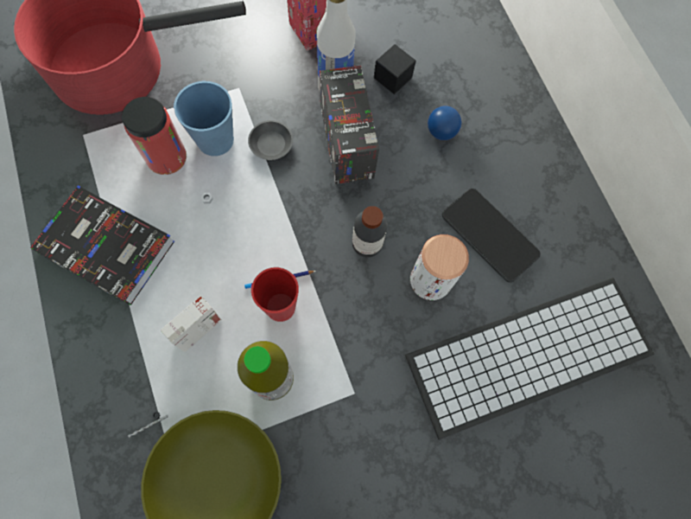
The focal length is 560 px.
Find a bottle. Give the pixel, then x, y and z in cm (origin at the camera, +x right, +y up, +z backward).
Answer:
(265,370), at (-9.6, -13.3, -67.4)

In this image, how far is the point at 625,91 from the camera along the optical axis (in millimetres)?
826

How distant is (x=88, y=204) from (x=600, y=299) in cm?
82.0

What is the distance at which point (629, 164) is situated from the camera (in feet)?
2.847

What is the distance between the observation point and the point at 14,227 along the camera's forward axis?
1771 mm

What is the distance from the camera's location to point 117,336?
0.851 meters

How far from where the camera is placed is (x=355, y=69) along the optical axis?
90.1 centimetres

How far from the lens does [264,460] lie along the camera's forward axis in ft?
2.569

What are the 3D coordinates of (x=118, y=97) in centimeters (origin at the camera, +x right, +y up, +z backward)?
(-38.1, 27.2, -94.3)

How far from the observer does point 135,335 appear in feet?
2.798

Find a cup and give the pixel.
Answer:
[275,293]

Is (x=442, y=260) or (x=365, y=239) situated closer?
(x=442, y=260)

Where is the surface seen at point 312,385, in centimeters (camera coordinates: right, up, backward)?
(-5.0, -18.7, -83.7)

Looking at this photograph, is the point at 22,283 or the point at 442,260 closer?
the point at 442,260

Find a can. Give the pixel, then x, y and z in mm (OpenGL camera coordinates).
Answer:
[439,266], at (129, -10, -774)

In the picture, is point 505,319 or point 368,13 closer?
point 505,319

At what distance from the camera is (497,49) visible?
41.01 inches

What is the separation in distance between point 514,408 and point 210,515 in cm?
45.6

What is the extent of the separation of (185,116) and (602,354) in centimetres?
74.8

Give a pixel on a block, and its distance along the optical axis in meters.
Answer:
(394, 68), 0.961 meters

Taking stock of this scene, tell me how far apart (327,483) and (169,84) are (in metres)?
0.719
